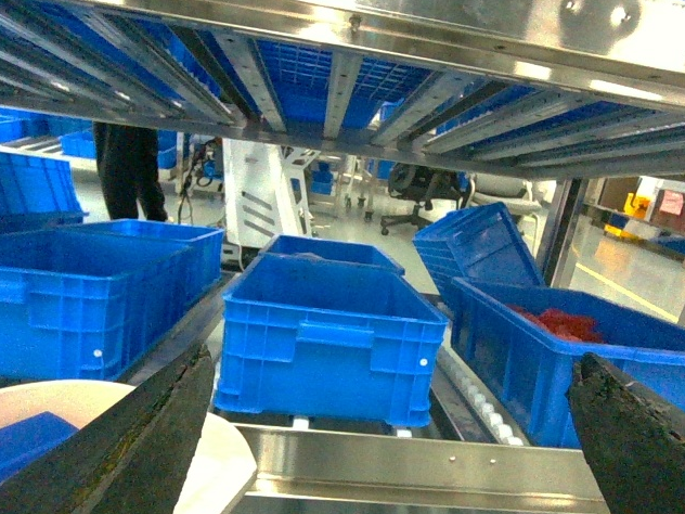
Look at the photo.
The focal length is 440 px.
depth at the spot at pixel x=250, y=135: 132.8 cm
depth at the spot at pixel x=558, y=152: 111.8 cm
depth at the spot at pixel x=206, y=317: 96.8 cm
depth at the spot at pixel x=397, y=141: 135.6 cm
depth at the spot at pixel x=339, y=367: 60.7 cm
depth at the spot at pixel x=249, y=321: 58.3 cm
